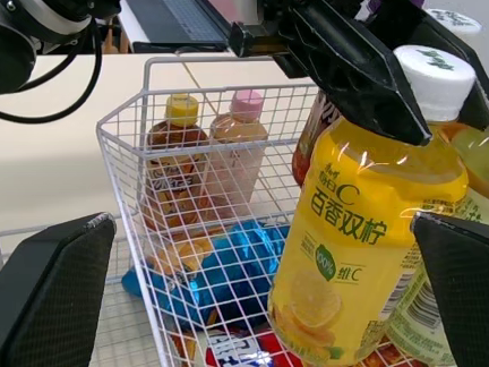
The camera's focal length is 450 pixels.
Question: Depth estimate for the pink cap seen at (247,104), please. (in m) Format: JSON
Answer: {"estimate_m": 0.417}

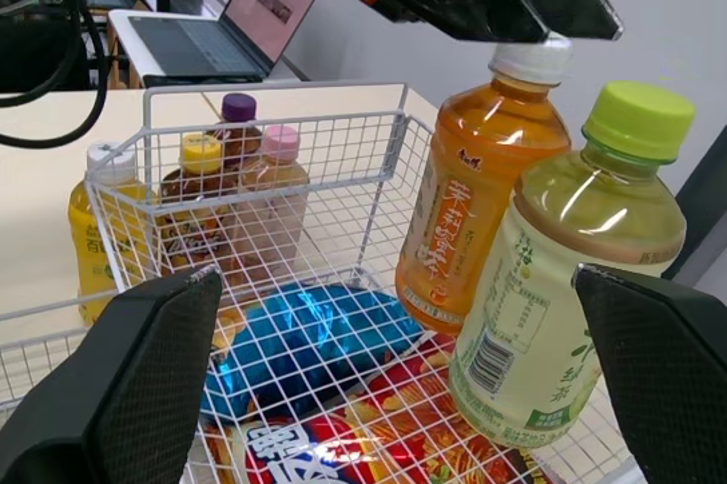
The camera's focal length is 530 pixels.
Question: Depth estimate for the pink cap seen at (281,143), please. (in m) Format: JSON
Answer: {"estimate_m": 0.406}

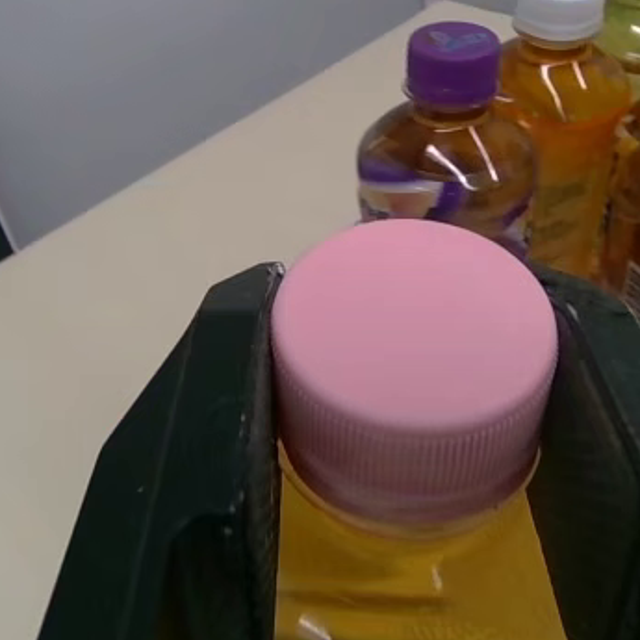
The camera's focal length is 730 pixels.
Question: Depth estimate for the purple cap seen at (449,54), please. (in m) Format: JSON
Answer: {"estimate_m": 0.226}

